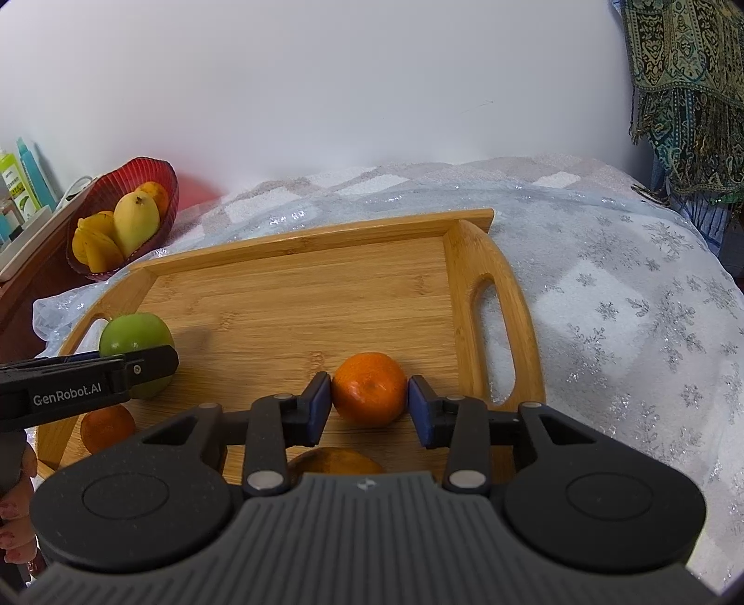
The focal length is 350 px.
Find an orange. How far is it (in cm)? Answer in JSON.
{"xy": [370, 389], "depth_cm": 13.5}
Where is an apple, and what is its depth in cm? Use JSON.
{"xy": [135, 337], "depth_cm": 18.6}
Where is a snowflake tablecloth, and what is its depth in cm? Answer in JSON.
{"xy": [628, 326], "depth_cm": 18.2}
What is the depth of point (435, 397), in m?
0.109
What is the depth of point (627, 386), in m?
0.154
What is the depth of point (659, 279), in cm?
20.5
